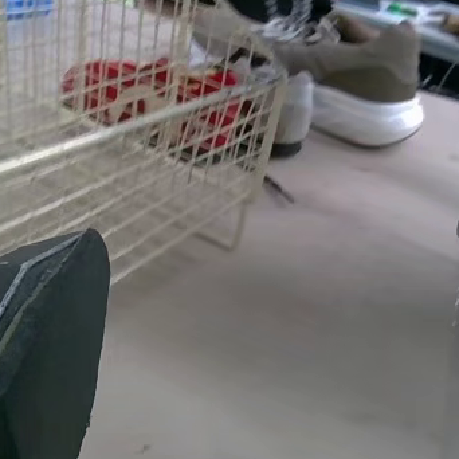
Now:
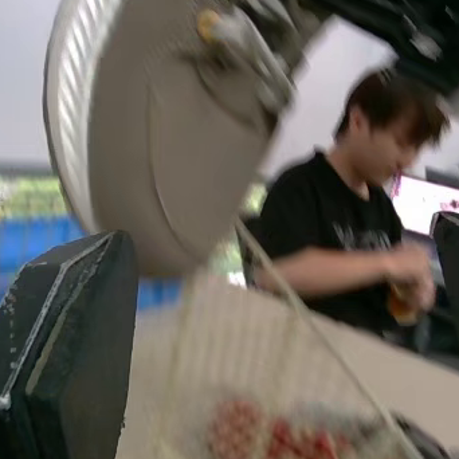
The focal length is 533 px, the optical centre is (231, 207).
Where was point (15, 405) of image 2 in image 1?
on the gripper
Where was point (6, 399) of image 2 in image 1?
on the gripper
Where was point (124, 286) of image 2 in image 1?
on the gripper
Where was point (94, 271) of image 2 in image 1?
on the gripper
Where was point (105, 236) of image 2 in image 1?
on the gripper
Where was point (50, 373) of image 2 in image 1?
on the gripper
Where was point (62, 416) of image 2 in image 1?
on the gripper
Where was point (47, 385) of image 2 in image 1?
on the gripper
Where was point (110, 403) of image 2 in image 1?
on the gripper
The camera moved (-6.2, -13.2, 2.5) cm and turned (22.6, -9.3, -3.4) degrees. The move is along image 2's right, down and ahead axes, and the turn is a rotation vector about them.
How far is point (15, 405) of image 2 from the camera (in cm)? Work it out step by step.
Same point in image 1: it moves with the camera, so can't triangulate
Estimated depth ≈ 5.6 cm
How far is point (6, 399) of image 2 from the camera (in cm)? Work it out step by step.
Same point in image 1: it moves with the camera, so can't triangulate
Estimated depth ≈ 5.6 cm
